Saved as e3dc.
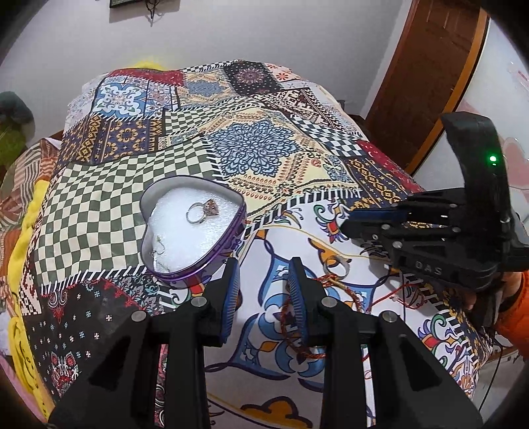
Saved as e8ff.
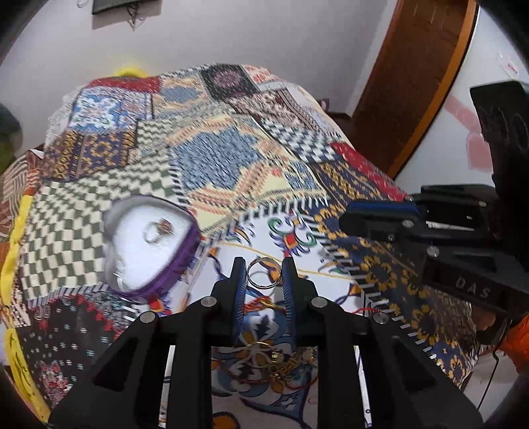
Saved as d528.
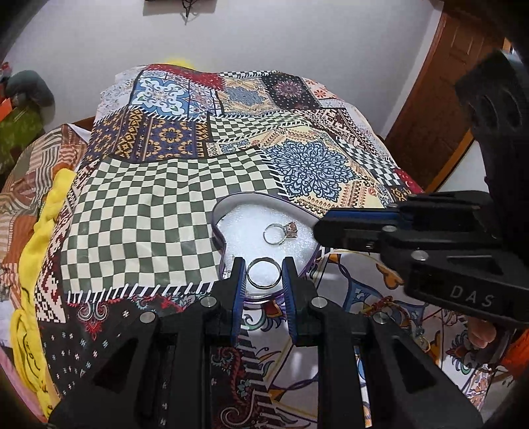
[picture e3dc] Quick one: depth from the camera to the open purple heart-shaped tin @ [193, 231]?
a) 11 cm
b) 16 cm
b)
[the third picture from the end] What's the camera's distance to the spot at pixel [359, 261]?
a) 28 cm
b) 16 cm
b)
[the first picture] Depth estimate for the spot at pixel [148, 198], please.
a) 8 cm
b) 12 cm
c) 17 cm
c)
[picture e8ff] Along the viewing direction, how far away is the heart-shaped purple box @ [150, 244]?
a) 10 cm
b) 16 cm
b)
